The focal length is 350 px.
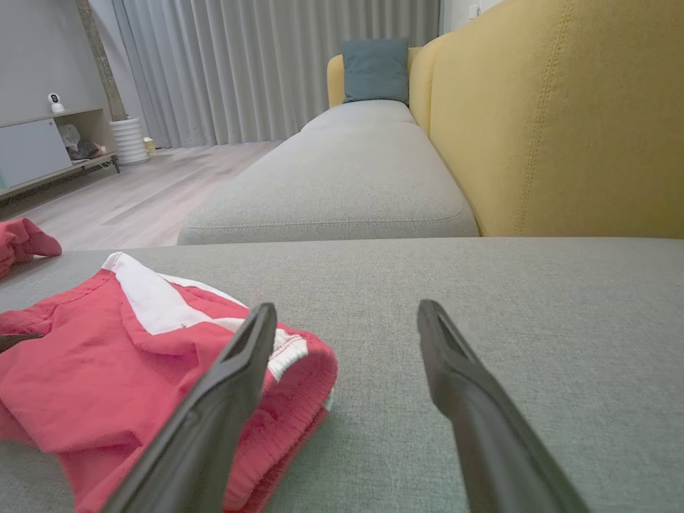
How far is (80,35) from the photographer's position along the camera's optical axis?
114.56 inches

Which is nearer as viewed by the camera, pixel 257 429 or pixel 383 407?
pixel 257 429

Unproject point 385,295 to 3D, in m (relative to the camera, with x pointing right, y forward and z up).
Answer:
(0.036, 0.294, -0.033)

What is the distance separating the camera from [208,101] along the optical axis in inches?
145.03

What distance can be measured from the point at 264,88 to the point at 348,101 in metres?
1.371

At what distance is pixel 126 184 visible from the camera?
2.500 m

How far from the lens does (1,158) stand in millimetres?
1989

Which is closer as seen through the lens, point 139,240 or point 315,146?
point 315,146

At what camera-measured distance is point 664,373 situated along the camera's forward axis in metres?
0.201

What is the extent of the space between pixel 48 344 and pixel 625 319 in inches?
15.58

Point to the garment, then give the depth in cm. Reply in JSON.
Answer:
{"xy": [100, 356], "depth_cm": 20.9}

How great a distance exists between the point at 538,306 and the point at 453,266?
88 mm

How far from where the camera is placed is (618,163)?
0.456 m

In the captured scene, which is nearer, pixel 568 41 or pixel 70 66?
pixel 568 41

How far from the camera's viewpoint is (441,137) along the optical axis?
113.5 centimetres

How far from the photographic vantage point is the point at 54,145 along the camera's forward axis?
2.315 metres

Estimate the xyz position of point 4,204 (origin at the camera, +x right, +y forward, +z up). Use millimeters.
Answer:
(-2221, 2262, 344)

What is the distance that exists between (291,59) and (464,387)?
3.923m
